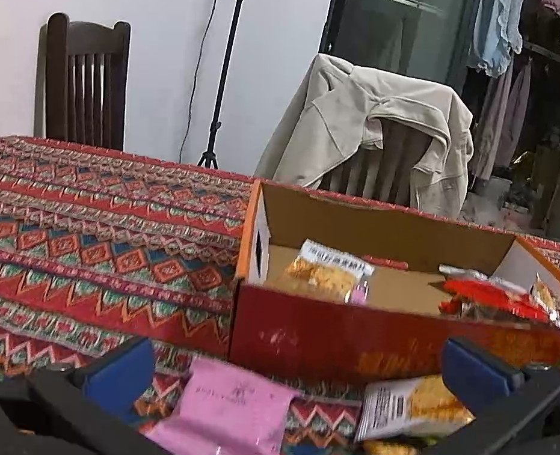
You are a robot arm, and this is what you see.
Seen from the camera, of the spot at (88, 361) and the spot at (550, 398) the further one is the spot at (88, 361).
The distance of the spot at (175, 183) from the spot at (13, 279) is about 330 mm.
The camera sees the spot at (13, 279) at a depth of 329 mm.
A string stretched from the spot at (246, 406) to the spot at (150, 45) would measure 1332 mm.
